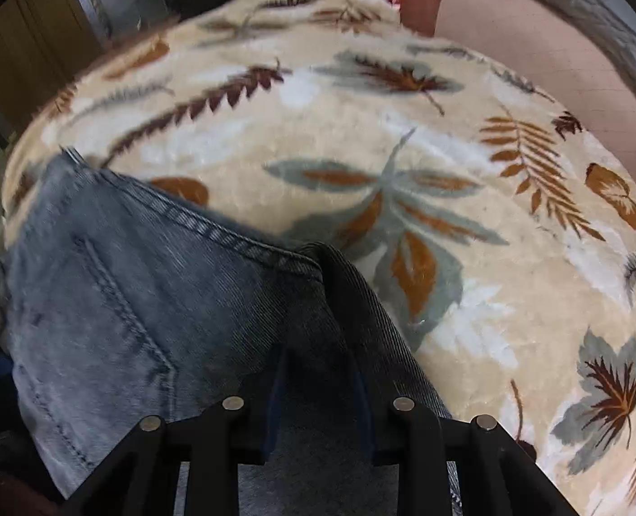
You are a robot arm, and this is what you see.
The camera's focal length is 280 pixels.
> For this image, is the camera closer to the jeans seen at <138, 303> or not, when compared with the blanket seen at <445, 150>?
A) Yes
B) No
A
